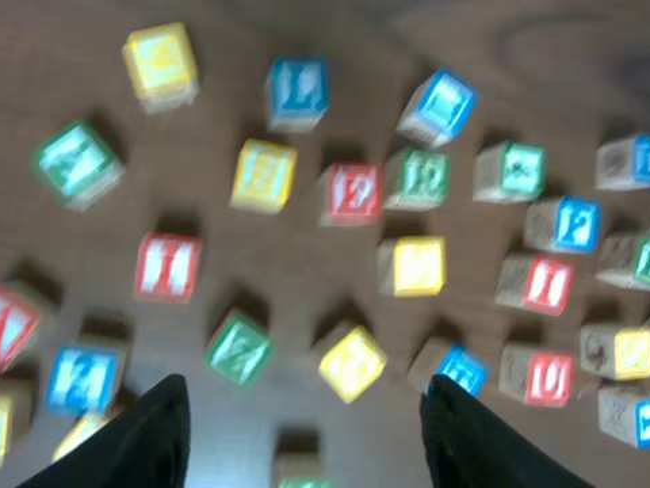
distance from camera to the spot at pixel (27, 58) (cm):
24.5
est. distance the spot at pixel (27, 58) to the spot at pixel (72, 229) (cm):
10.3
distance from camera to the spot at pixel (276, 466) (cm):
27.5
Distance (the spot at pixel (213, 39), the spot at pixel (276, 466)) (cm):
27.0
